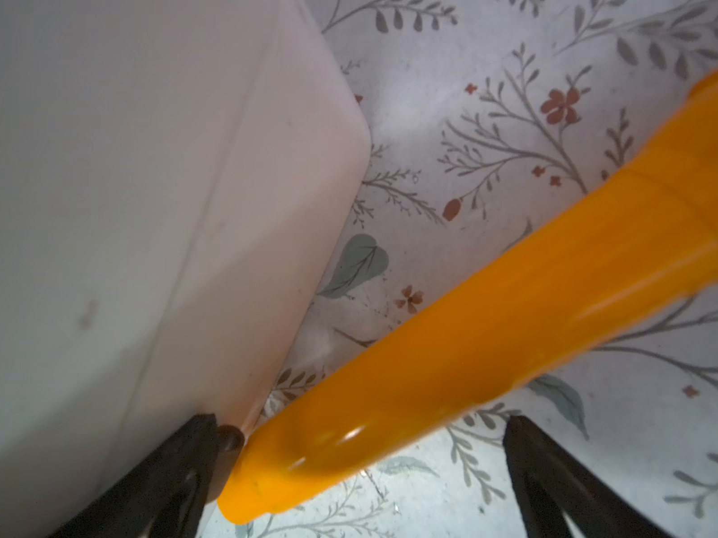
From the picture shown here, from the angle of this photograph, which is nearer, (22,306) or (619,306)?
(22,306)

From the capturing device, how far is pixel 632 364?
104 mm

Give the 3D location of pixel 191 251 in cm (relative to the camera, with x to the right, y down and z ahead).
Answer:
(-3.5, -0.4, 6.3)

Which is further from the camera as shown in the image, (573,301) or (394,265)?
(394,265)

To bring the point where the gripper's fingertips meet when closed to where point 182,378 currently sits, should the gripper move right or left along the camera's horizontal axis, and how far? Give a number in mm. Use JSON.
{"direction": "left", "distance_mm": 46}

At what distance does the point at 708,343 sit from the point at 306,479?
14.0 centimetres

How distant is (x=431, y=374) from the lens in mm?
94

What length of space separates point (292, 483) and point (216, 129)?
0.353 ft

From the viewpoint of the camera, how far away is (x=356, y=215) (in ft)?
0.43

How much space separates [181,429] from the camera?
8.6 centimetres

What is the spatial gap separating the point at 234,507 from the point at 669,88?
0.21m

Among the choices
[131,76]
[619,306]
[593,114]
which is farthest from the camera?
[593,114]

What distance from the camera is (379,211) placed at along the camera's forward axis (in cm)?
12.8

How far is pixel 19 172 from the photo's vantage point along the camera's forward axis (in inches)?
1.46

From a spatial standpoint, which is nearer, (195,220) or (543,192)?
(195,220)

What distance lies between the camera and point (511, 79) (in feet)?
0.37

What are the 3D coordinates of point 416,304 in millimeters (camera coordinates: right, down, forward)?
(24, 13, 124)

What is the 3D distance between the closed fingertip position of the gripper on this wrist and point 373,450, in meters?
0.01

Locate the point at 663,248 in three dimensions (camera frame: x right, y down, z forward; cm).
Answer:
(7.7, -0.5, 7.6)

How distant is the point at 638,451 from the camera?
104 mm

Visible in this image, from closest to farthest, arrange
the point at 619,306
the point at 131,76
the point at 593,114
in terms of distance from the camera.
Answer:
the point at 131,76
the point at 619,306
the point at 593,114

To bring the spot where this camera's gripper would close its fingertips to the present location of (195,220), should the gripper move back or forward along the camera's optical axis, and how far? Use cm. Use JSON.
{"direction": "back", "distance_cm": 3.6}

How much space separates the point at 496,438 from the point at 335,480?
0.06m

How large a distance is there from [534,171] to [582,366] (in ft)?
0.22

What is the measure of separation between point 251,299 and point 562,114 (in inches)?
4.90

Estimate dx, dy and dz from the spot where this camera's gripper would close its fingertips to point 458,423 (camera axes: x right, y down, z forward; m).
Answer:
(0.038, 0.007, 0.023)

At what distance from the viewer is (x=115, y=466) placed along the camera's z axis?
0.229 ft
